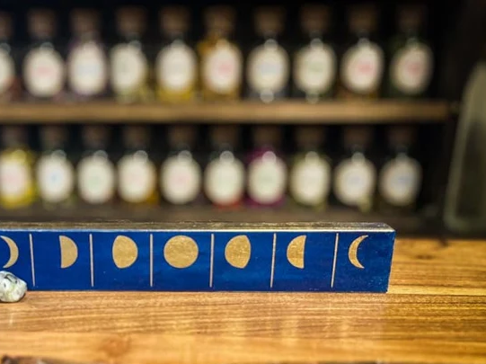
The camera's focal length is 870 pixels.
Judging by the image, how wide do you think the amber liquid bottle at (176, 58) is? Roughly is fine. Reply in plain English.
From the image, the width of the amber liquid bottle at (176, 58) is estimated at 4 centimeters.
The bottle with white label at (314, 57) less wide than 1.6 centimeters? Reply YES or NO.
NO
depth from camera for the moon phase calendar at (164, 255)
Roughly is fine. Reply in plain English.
The camera sees the moon phase calendar at (164, 255) at a depth of 54 centimeters.
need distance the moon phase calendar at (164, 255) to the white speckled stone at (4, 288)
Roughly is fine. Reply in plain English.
In the real scene, the moon phase calendar at (164, 255) and the white speckled stone at (4, 288) are separated by 10 centimeters, point to point.
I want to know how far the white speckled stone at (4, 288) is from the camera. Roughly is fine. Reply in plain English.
The white speckled stone at (4, 288) sits 53 centimeters from the camera.
